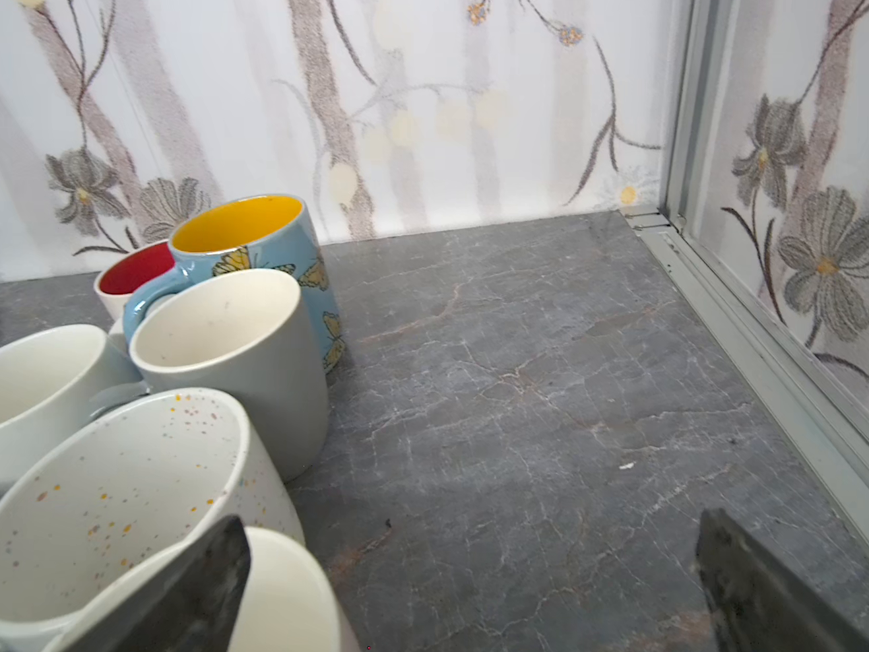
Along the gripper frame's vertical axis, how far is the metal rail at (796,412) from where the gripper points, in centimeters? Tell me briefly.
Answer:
You'd move 10.3 cm down.
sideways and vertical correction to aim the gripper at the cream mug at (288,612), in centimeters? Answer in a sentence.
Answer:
In the plane at right angles to the fingers, the tool must move to align with the cream mug at (288,612) by 4.8 cm to the left and 4.1 cm down.
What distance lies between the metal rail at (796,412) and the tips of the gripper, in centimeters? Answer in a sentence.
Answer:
The distance from the fingertips to the metal rail at (796,412) is 27.5 cm.
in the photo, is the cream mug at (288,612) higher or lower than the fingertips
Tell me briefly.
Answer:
The cream mug at (288,612) is lower in the photo.
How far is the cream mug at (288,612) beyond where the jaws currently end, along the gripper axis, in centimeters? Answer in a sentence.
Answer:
Measured along the approach axis, the fingertips are short of the cream mug at (288,612) by 1.0 cm.
